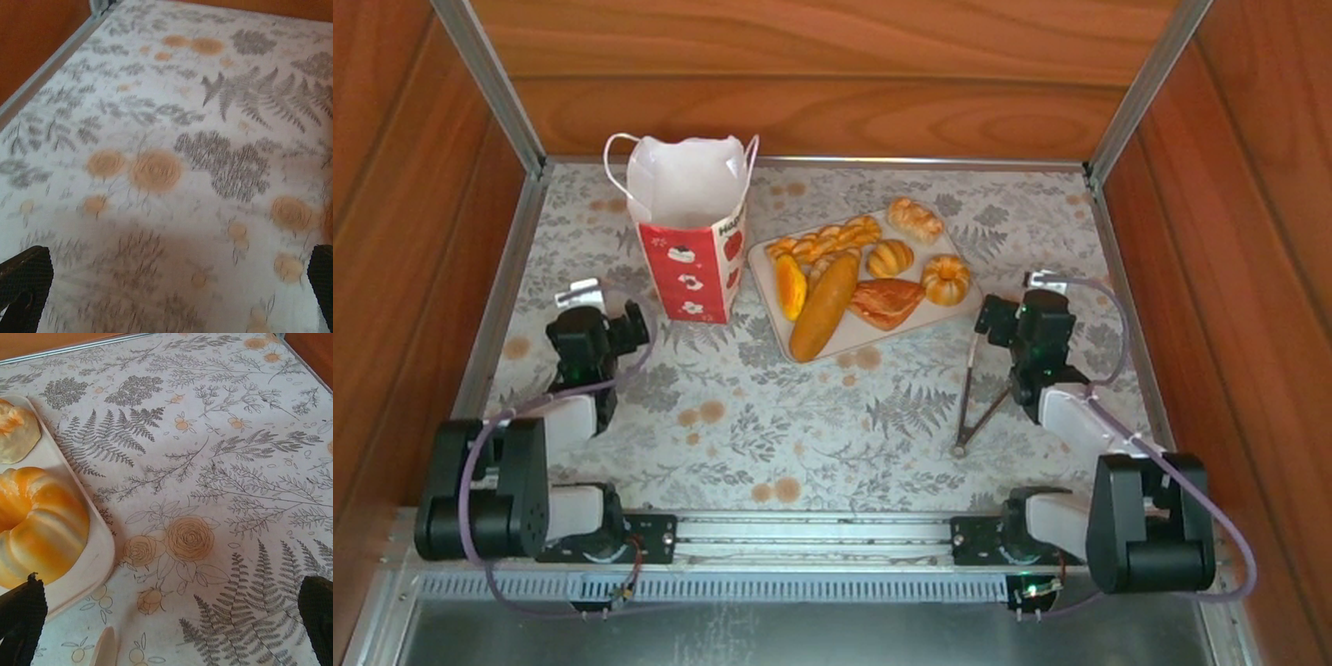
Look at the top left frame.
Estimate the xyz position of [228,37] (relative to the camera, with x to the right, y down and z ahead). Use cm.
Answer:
(7.8, -16.5, 34.1)

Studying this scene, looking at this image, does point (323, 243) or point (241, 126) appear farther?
point (241, 126)

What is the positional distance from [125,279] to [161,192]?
0.07m

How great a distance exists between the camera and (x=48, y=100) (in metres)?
0.27

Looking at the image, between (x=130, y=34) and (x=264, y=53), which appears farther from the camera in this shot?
(x=130, y=34)

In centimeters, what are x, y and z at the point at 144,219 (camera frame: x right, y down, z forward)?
(-1.5, 3.7, 19.1)

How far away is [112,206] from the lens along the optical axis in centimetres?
19.7

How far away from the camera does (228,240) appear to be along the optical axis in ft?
0.59

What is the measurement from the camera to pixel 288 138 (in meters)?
0.23

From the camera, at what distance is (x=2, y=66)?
0.31 metres

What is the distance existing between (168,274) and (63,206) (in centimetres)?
9.1

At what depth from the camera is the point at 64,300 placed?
0.16 metres

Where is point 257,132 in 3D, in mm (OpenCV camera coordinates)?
(82, -30, 239)

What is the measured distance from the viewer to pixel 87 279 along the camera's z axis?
0.547ft

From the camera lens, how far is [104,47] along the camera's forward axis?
32.9cm

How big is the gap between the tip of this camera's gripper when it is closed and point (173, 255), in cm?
8.3

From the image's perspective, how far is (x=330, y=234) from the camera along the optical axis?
181mm

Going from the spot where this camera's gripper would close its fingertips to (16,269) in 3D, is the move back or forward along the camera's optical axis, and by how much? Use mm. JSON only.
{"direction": "back", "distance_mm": 18}

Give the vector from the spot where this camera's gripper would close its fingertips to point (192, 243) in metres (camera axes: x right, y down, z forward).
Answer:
(0.013, 0.018, 0.084)

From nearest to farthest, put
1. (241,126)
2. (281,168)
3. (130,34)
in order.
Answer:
1. (281,168)
2. (241,126)
3. (130,34)

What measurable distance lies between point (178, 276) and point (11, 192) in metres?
0.14

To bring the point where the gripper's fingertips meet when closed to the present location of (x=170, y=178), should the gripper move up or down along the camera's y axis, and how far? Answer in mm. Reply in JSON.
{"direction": "up", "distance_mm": 24}

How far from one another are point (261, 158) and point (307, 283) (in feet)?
0.32

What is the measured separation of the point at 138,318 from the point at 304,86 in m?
0.27

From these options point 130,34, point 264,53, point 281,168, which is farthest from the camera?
point 130,34

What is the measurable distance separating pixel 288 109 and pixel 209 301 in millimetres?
191

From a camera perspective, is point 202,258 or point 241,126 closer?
point 202,258
